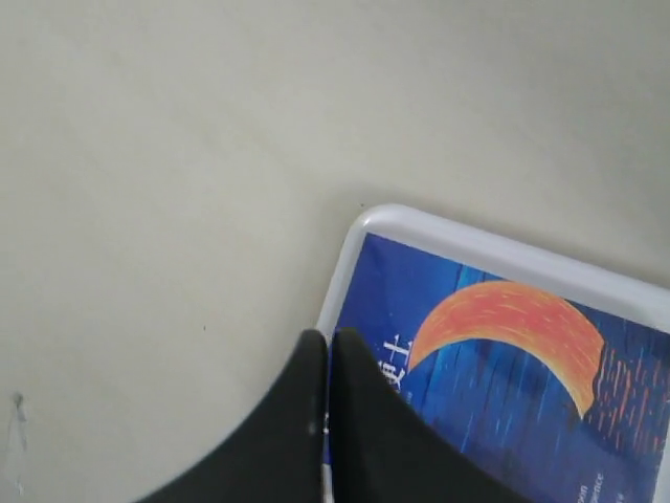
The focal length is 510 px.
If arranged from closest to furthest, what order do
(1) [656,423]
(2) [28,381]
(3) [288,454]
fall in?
(3) [288,454] < (1) [656,423] < (2) [28,381]

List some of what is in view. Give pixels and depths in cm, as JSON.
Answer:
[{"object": "book", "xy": [522, 398], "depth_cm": 32.9}]

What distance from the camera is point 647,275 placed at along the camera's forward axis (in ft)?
1.144

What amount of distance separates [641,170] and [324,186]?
0.731 ft

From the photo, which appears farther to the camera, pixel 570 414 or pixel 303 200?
pixel 303 200

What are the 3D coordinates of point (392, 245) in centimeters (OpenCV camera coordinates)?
(4.1, 1.1, 36.2)

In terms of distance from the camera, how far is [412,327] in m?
0.347

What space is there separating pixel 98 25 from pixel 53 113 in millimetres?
81

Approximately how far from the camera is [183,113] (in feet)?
1.319

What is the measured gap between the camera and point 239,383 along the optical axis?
355 millimetres

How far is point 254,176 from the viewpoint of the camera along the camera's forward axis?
0.387 meters

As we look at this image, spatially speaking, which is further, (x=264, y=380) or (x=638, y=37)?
(x=638, y=37)

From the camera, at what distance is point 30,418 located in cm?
36.0

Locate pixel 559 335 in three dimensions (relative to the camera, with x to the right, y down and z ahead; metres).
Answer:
(0.146, 0.069, 0.336)

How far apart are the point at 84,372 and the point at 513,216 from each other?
0.320 m

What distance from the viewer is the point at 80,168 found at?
39.9 cm

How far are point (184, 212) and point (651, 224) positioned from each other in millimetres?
329

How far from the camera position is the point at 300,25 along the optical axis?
41.0 cm
